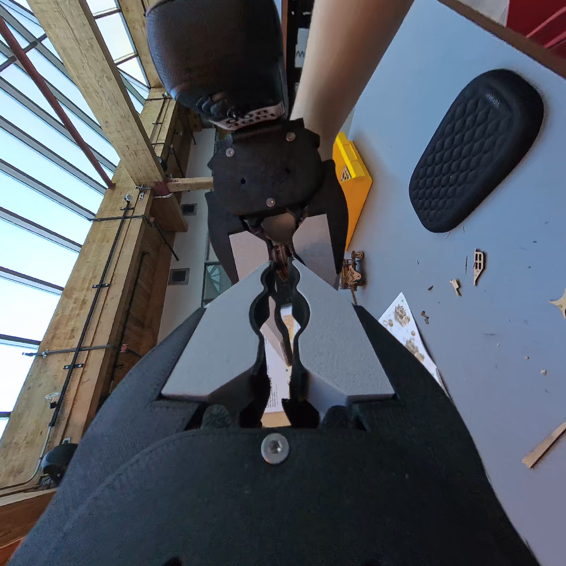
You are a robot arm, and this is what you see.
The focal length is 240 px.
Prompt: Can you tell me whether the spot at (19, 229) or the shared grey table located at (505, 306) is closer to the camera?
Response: shared grey table located at (505, 306)

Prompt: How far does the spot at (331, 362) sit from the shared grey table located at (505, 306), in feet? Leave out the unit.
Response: 1.0

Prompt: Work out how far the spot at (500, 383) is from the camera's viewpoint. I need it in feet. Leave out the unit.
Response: 1.0

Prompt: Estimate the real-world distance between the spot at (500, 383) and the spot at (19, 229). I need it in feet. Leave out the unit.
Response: 17.4

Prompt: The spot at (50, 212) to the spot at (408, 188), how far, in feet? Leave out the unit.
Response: 17.7

